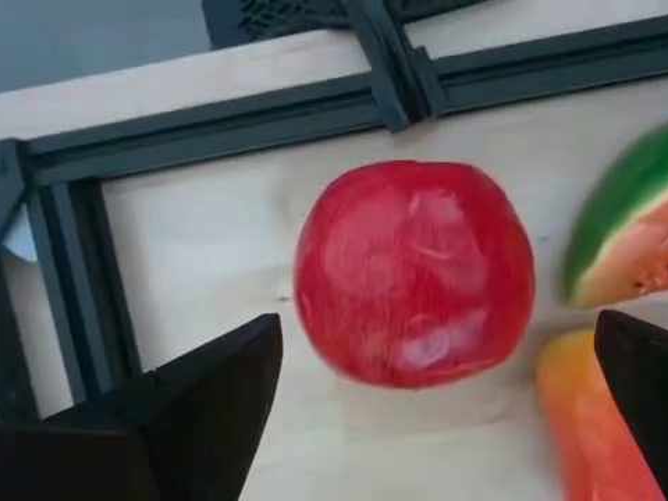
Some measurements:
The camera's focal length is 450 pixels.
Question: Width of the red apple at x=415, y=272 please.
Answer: 7.5 centimeters

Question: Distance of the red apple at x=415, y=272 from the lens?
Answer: 13.0 centimeters

